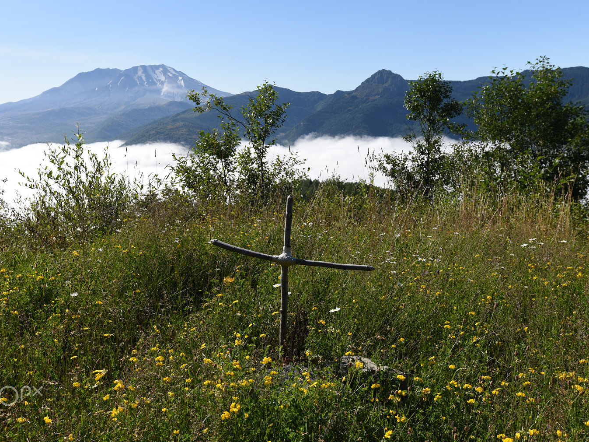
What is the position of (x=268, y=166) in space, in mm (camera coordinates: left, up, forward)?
(753, 1582, 10954)

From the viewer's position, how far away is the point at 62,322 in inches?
110

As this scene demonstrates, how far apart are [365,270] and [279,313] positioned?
0.94m

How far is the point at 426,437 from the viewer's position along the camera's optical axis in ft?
6.69

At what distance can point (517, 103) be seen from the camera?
16.8 m

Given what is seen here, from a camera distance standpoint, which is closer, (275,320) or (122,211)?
(275,320)

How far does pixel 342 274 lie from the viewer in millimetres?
3792

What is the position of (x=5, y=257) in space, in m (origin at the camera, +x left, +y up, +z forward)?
(3.22, -0.41, 4.16)

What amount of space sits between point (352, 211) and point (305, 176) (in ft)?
17.5

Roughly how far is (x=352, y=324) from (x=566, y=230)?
5500 millimetres

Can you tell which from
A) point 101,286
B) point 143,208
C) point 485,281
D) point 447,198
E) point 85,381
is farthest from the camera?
point 447,198

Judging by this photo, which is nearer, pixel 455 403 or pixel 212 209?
pixel 455 403

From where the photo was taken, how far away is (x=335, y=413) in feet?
6.44

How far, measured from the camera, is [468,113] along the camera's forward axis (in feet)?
60.0

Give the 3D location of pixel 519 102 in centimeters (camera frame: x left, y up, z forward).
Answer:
(-975, 516, 1682)

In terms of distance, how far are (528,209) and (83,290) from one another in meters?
7.65

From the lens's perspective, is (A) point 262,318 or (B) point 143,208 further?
(B) point 143,208

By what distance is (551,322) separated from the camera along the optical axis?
3.31 m

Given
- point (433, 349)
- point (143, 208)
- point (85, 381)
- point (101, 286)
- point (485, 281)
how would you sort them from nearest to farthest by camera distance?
point (85, 381) → point (433, 349) → point (101, 286) → point (485, 281) → point (143, 208)

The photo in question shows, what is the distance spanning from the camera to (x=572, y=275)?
4440mm

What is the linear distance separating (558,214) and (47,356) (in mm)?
8714

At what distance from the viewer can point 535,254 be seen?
509 centimetres

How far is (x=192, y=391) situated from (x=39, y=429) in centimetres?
74
